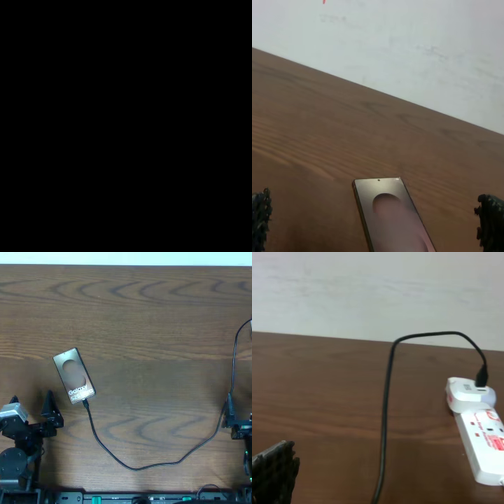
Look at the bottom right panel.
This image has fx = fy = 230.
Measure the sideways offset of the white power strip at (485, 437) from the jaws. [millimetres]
right by 114 mm

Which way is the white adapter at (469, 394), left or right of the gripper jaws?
right

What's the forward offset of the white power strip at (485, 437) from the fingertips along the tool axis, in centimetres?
17.2 cm

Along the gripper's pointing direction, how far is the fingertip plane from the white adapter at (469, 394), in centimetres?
22.2 cm

